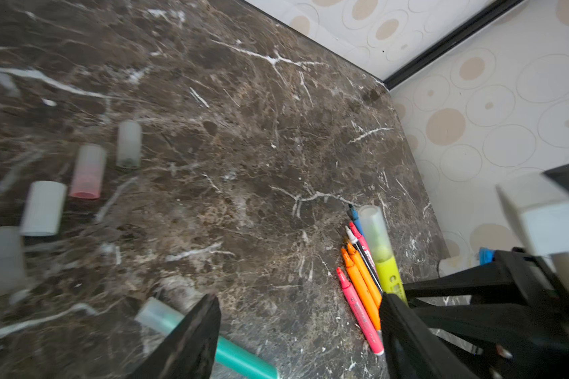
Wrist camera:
* **side offset the white cap at (47, 193):** Left: 6.4 inches.
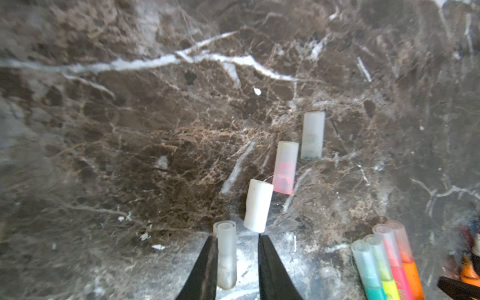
* **side offset the white cap at (260, 190):** Right: 0.6 inches.
